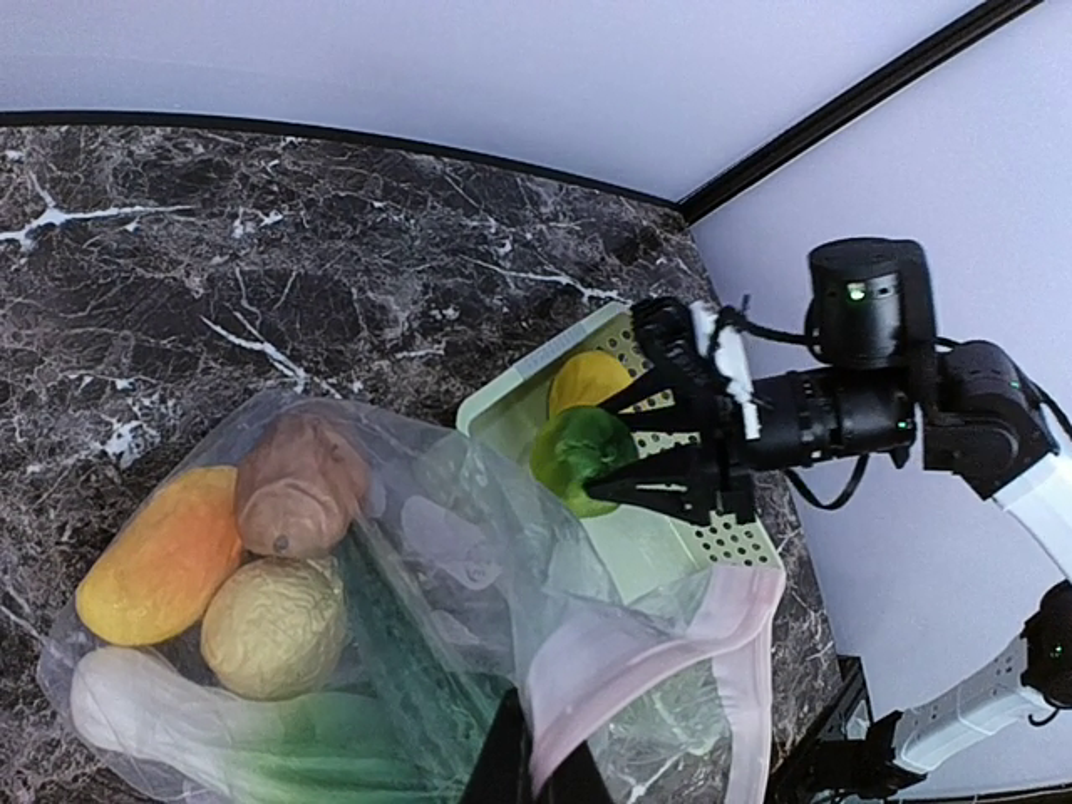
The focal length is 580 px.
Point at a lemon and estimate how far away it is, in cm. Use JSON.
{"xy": [590, 377], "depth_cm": 44.1}
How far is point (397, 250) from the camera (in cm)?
43.9
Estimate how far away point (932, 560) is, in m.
0.609
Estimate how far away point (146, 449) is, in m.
0.277
